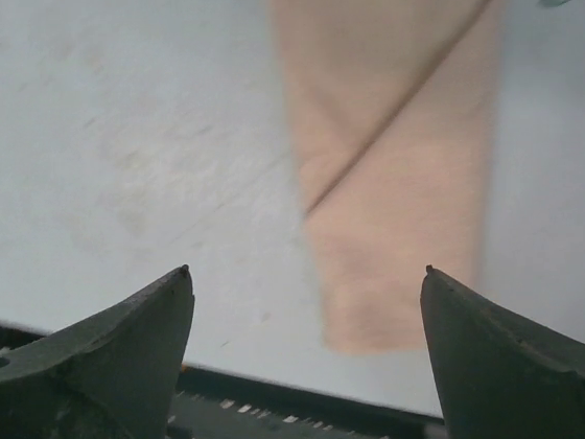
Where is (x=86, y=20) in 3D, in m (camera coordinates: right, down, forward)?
(-0.094, -0.090, 0.208)

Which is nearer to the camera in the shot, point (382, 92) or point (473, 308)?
point (473, 308)

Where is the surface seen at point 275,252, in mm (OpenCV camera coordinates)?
(-9, 18, 253)

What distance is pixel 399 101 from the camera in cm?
20.3

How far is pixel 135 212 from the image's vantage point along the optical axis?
10.03 inches

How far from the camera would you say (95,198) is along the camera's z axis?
10.01 inches

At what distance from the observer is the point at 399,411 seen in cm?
30.2

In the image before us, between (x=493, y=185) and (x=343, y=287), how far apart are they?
0.322 feet

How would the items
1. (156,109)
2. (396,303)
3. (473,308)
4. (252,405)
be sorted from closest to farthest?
(473,308), (156,109), (396,303), (252,405)

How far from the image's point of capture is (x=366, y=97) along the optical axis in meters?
0.204

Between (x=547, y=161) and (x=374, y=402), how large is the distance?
188 millimetres

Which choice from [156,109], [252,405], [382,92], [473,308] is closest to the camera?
[473,308]

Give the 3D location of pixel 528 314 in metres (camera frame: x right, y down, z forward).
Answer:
(0.133, 0.053, 0.246)

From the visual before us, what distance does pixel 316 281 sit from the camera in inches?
10.17

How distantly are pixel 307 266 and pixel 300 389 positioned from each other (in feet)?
0.333

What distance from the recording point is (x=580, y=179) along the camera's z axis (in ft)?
0.675

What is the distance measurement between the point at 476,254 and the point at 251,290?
0.129 meters

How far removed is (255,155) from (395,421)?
210 mm

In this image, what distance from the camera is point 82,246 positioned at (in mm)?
272

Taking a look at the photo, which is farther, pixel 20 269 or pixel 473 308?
pixel 20 269

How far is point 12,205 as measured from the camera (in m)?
0.266

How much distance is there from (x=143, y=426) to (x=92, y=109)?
6.85 inches
